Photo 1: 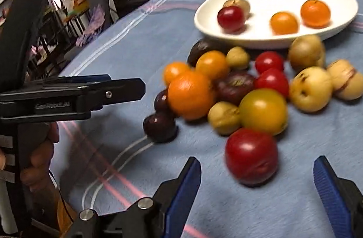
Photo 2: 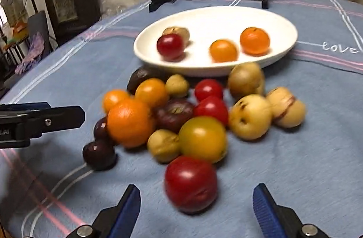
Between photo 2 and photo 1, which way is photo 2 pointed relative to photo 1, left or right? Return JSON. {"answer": "right"}
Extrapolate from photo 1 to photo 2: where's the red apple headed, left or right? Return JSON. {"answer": "left"}
